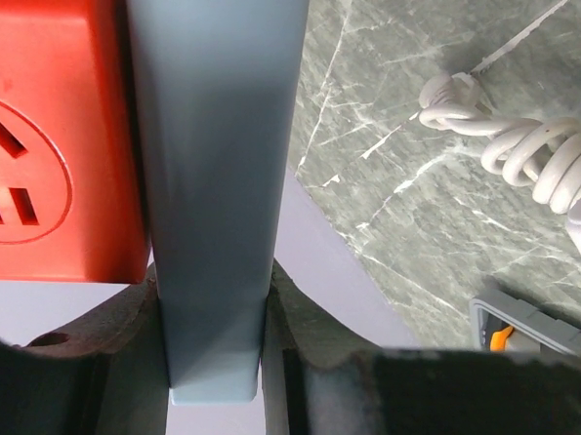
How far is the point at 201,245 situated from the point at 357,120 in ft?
0.954

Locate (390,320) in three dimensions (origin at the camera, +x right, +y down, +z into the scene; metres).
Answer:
(0.120, 0.127, 0.538)

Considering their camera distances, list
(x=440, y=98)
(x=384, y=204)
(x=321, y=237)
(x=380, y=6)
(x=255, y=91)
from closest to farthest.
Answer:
(x=255, y=91), (x=440, y=98), (x=380, y=6), (x=384, y=204), (x=321, y=237)

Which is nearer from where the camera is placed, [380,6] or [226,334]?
[226,334]

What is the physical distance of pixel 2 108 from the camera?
58 millimetres

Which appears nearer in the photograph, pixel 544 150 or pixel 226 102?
pixel 226 102

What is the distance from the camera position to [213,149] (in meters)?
0.073

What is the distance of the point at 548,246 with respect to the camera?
0.907 feet

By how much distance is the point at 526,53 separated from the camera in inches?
8.34

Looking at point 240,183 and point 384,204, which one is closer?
point 240,183

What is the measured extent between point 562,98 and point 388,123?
127 mm

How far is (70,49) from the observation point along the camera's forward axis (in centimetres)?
5.5

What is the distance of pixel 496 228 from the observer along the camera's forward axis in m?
0.303

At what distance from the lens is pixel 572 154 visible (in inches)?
6.78

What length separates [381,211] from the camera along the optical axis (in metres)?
0.414

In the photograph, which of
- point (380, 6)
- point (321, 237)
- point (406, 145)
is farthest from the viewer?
point (321, 237)

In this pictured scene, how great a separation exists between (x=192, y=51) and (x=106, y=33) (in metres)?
0.013

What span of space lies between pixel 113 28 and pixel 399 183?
0.324m

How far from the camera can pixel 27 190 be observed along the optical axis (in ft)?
0.221

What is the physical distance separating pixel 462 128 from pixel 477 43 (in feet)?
0.196

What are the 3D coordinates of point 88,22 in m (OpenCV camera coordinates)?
(-0.027, -0.026, 0.053)

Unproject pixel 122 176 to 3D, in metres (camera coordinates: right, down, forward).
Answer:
(-0.029, -0.007, 0.070)

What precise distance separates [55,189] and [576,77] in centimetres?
22.1
